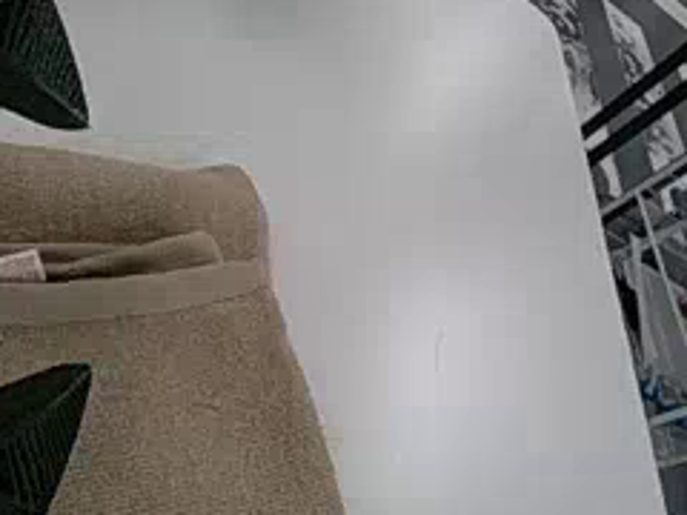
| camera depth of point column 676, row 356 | 77.7 inches |
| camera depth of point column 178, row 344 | 11.2 inches |
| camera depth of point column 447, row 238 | 19.1 inches |
